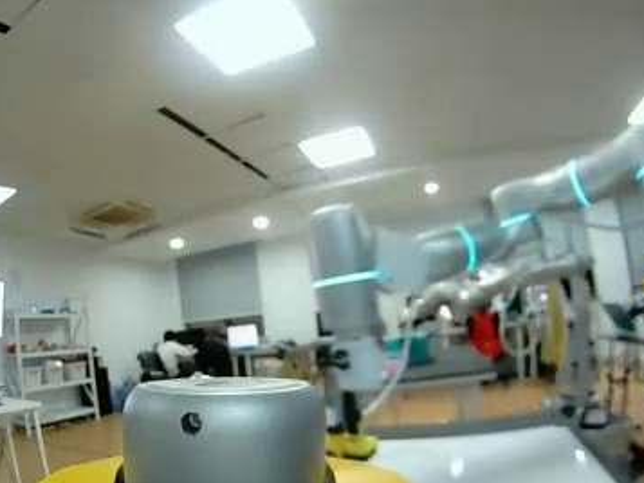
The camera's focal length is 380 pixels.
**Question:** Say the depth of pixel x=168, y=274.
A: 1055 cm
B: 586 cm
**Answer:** B

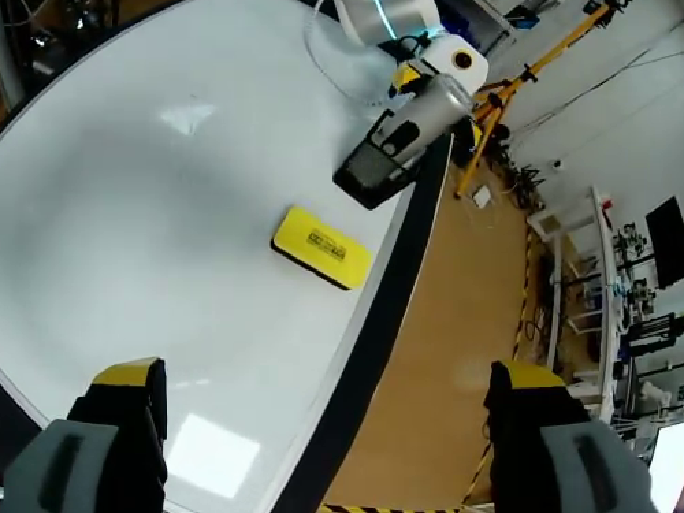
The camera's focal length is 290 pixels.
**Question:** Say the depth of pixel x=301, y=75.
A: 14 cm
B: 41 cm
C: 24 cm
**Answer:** B

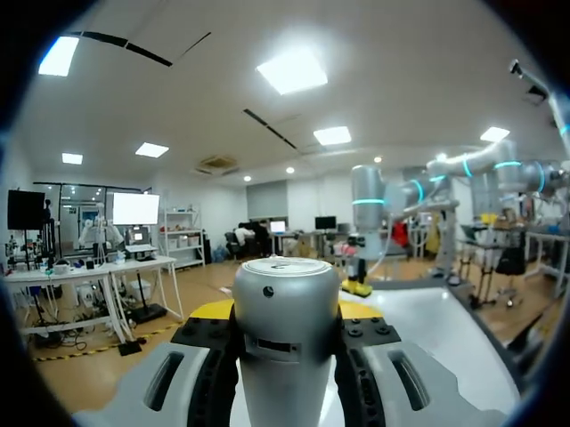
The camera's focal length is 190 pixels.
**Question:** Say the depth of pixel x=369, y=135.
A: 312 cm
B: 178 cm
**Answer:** A

